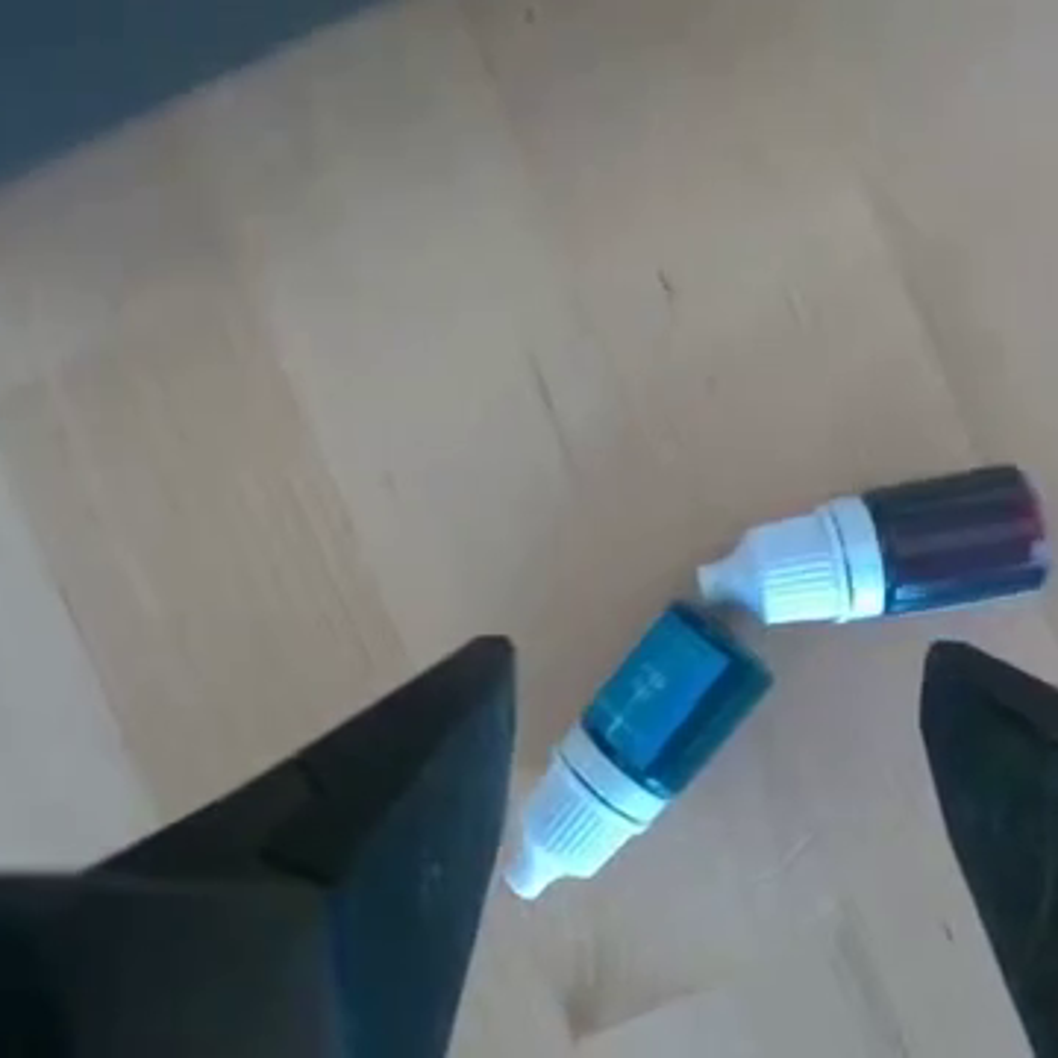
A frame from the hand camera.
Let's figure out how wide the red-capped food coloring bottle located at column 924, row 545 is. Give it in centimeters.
My estimate is 1.7 centimeters.

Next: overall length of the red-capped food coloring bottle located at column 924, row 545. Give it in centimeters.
That's around 4.8 centimeters.

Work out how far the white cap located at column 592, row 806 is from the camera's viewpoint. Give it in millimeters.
That's 125 millimeters.

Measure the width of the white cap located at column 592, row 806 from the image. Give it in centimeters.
Just about 1.4 centimeters.

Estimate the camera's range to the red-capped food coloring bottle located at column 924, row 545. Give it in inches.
It's roughly 5.0 inches from the lens.

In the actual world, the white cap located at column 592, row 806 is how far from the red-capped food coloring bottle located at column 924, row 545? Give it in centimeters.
Roughly 5.7 centimeters.

